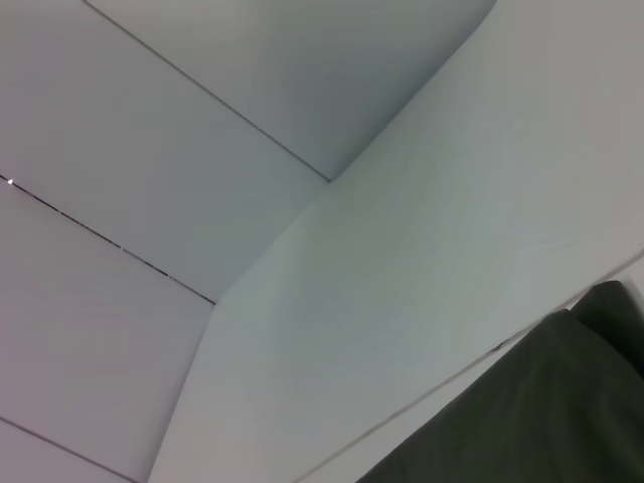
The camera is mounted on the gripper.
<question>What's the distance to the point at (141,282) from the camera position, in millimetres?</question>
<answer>I'd estimate 1131 mm.</answer>
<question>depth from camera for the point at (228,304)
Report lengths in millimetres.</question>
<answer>The depth is 1133 mm.</answer>
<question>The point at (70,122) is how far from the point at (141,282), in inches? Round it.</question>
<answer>~12 in</answer>
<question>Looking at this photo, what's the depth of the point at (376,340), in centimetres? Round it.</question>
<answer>About 58 cm from the camera.</answer>
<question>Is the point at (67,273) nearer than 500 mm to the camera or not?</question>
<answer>No</answer>
